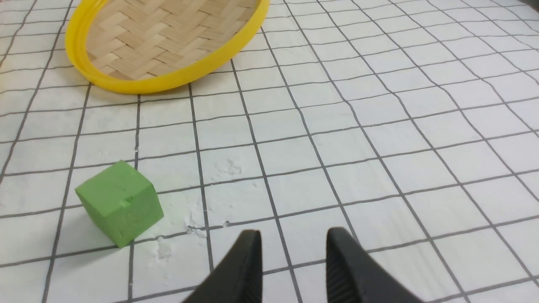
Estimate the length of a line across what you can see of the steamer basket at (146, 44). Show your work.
Actual size ≈ 18.1 cm
Opposite edges: (65, 46), (244, 46)
Size in pixels = 244 − 65 = 179 px
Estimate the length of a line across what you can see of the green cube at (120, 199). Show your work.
Actual size ≈ 4.7 cm
Opposite edges: (101, 172), (143, 232)
Size in pixels = √((143 − 101)² + (232 − 172)²) = 73 px
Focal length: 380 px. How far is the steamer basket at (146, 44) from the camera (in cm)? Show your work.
Distance = focal length × actual size ÷ size in pixels = 380 × 18.1 ÷ 179 = 38.4 cm
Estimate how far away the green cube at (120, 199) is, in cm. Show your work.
Distance = focal length × actual size ÷ size in pixels = 380 × 4.7 ÷ 73 = 24.5 cm
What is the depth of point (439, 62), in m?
0.424
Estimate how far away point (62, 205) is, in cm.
27.0
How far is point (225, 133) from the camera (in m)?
0.330
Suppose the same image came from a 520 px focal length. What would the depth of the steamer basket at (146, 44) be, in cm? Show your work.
Distance = focal length × actual size ÷ size in pixels = 520 × 18.1 ÷ 179 = 52.6 cm
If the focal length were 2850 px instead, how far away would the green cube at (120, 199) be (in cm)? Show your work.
Distance = focal length × actual size ÷ size in pixels = 2850 × 4.7 ÷ 73 = 183.5 cm
